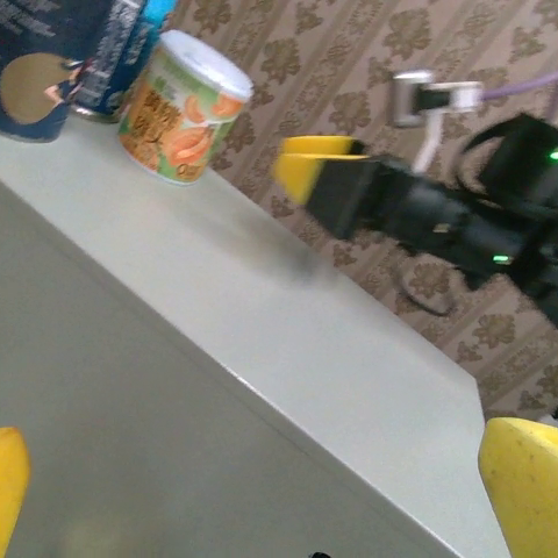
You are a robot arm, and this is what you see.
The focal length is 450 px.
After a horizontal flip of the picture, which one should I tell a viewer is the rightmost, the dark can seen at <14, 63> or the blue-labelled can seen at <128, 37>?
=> the dark can
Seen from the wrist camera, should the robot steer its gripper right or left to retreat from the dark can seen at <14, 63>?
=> right
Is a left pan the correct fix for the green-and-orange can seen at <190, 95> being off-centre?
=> yes
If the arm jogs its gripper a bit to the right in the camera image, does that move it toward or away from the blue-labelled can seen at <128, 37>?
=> away from
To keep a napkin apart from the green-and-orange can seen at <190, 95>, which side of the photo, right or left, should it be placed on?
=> right
